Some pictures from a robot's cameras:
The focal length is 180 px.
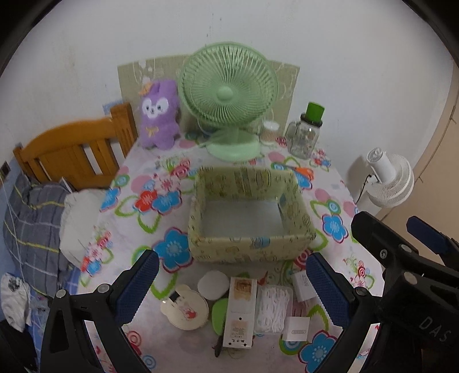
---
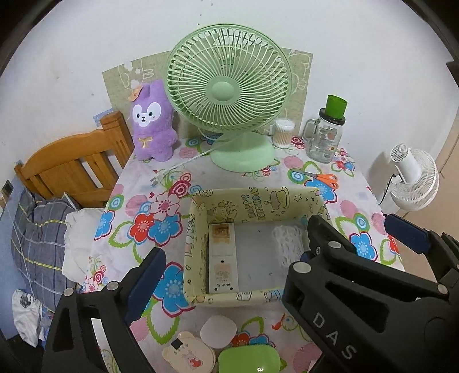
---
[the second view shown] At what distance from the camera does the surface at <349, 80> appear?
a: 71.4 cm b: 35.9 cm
b
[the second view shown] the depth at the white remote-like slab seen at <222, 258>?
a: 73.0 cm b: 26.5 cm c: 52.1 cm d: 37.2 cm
b
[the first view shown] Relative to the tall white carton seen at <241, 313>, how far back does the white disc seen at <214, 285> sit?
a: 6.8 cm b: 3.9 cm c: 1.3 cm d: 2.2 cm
b
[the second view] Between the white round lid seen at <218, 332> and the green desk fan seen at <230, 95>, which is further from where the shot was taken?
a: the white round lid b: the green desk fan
b
